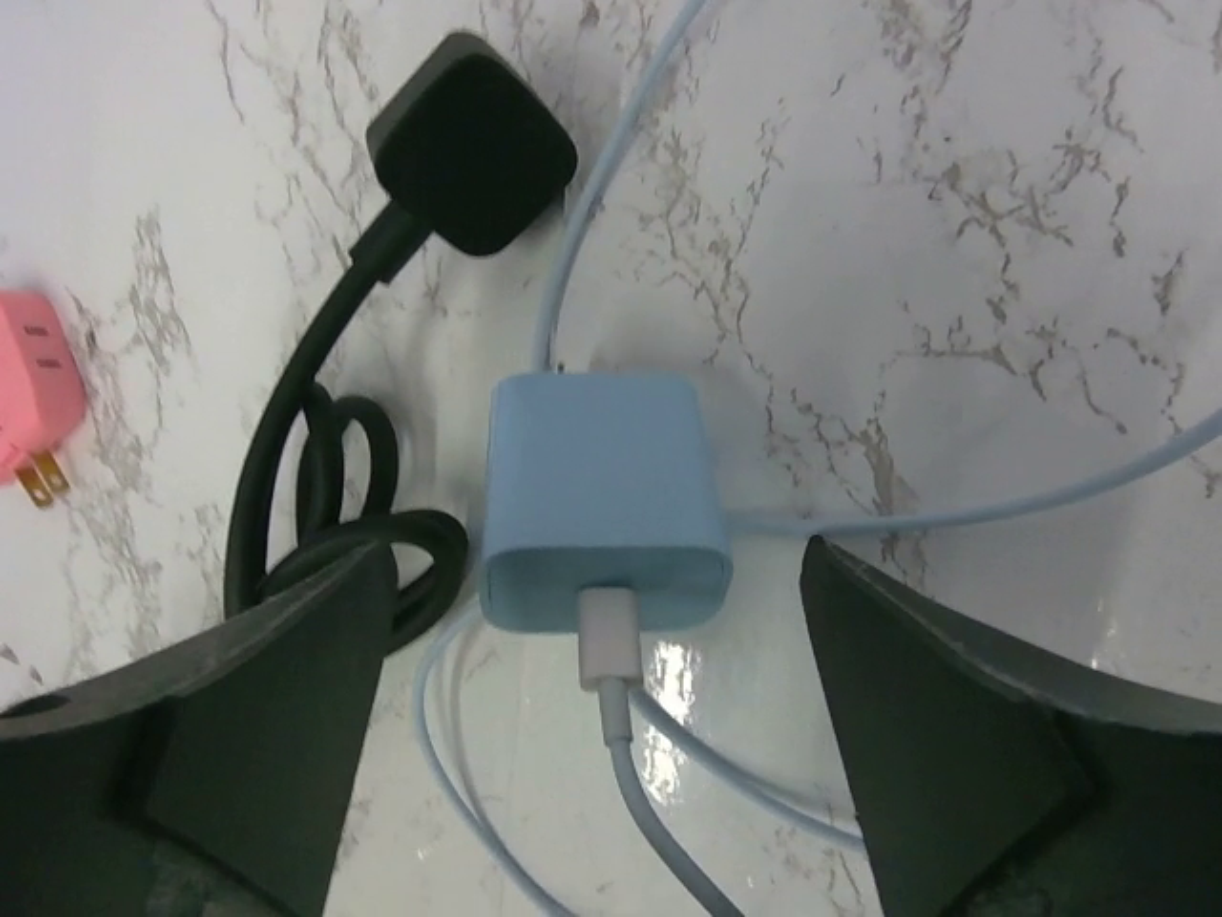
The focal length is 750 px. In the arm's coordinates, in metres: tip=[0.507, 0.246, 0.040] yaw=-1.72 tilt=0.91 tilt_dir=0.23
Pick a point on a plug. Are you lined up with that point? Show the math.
Plug: at (41, 381)
Going straight down, the gripper lands at: (597, 564)
Error right in the image ≈ -0.215 m
Error up in the image ≈ 0.044 m
Image right, in the arm's axes = (cos(yaw), sin(yaw)) = (cos(-1.72), sin(-1.72)) = (-0.149, -0.989)
Image up, in the arm's axes = (-sin(yaw), cos(yaw)) = (0.989, -0.149)
Move = error right × image right + error up × image up = -0.215 × (-0.149, -0.989) + 0.044 × (0.989, -0.149) = (0.076, 0.206) m
Target = tip + move = (0.507, 0.246) + (0.076, 0.206) = (0.583, 0.452) m
Distance to move = √(0.076² + 0.206²) = 0.220 m
Lined up (within 0.02 m)? 0.220 ≥ 0.02, so no
